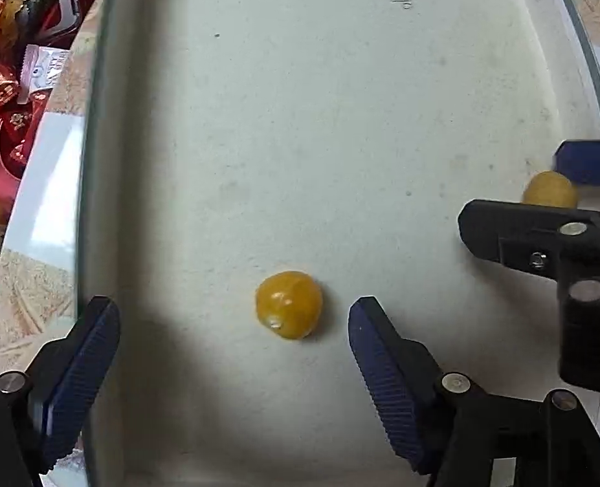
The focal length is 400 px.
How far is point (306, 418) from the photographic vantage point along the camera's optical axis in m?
0.142

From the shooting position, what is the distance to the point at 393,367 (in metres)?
0.091

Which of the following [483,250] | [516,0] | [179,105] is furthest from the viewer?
[516,0]

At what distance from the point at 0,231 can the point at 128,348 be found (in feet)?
0.785

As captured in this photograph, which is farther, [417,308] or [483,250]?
[417,308]

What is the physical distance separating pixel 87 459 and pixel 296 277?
9.2 centimetres

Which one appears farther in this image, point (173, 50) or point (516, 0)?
point (516, 0)

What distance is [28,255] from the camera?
0.135 metres

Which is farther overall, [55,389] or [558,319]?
[558,319]

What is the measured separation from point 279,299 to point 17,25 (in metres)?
0.356

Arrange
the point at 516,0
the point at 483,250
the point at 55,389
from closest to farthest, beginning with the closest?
1. the point at 55,389
2. the point at 483,250
3. the point at 516,0

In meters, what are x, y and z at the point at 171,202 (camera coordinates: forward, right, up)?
(0.140, -0.047, 0.015)

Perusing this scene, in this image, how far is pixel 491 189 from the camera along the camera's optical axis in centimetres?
15.5

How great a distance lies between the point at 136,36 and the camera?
0.136 m

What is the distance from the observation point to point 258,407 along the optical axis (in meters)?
0.140

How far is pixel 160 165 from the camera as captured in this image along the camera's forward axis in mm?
140

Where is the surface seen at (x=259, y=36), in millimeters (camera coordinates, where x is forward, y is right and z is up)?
(147, -14, 84)

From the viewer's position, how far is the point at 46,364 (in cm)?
7.6

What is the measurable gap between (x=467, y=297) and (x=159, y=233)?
0.122 metres

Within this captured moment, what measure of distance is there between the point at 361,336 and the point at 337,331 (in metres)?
0.029

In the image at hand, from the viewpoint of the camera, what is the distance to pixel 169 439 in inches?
5.32

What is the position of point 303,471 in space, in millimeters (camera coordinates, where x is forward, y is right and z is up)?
(140, 5, -90)

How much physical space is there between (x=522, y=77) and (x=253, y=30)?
132 mm
